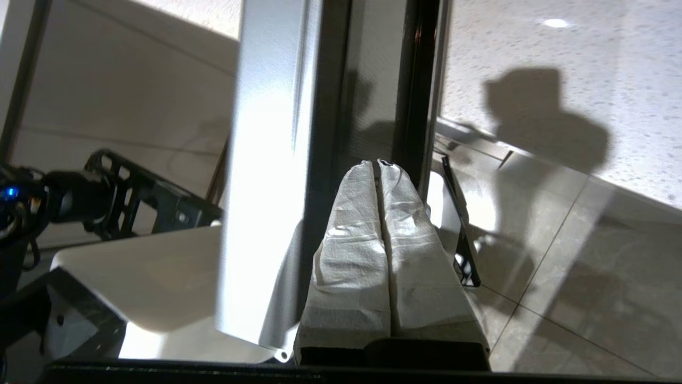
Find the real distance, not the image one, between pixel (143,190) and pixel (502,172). 37.3 inches
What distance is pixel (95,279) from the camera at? 11.1 inches
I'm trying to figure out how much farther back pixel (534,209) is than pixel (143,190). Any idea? 17.9 inches
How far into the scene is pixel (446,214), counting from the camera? 37.3 inches
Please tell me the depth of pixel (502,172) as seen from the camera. 40.9 inches
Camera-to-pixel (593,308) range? 38.2 inches
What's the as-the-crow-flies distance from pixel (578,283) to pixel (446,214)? 17.6 inches
